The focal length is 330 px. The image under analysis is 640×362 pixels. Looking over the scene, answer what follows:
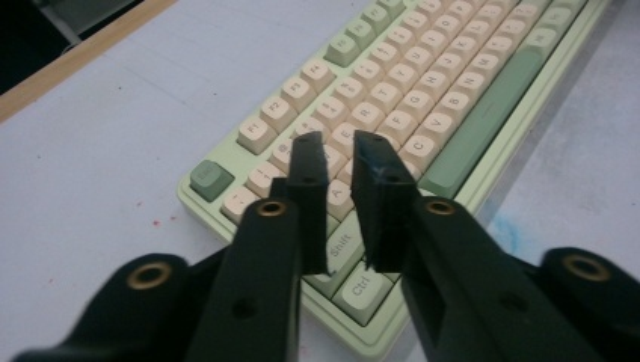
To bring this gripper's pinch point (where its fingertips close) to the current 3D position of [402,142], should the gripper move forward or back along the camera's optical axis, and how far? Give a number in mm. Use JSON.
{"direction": "forward", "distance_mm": 74}

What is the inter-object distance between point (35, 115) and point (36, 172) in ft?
0.27

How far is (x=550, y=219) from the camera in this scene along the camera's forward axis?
0.17 m

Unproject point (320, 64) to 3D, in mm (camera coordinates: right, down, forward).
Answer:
(0, -76, 211)

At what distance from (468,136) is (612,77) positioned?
0.405 feet

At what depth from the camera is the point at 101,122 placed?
0.28 metres

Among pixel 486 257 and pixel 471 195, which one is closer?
pixel 486 257

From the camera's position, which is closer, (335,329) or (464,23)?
(335,329)

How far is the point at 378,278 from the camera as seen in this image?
142 millimetres

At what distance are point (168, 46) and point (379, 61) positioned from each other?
23.5cm

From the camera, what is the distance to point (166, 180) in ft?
0.77

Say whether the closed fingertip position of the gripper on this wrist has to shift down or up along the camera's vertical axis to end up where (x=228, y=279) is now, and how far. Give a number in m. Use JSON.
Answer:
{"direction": "down", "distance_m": 0.022}

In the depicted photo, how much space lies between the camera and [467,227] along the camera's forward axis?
0.07m

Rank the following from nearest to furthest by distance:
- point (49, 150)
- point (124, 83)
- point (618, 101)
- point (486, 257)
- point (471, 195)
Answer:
point (486, 257) → point (471, 195) → point (618, 101) → point (49, 150) → point (124, 83)

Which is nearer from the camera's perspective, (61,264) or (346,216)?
(346,216)

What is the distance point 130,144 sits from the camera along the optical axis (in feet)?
0.86

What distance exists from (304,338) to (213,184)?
9.2 cm

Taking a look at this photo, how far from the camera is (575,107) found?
0.20 m

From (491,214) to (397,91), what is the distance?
0.289 ft

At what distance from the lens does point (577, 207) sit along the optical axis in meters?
0.17

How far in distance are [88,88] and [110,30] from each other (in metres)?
0.13

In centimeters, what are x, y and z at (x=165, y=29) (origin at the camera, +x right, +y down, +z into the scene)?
(-16.7, -16.4, 35.0)

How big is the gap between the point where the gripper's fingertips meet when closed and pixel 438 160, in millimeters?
84

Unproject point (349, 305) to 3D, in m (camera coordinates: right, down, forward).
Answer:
(0.012, 0.052, 0.138)

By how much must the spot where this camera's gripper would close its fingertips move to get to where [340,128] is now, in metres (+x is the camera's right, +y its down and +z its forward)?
(0.007, -0.025, 0.079)

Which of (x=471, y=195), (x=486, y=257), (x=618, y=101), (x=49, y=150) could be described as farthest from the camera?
(x=49, y=150)

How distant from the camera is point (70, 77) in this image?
0.33 m
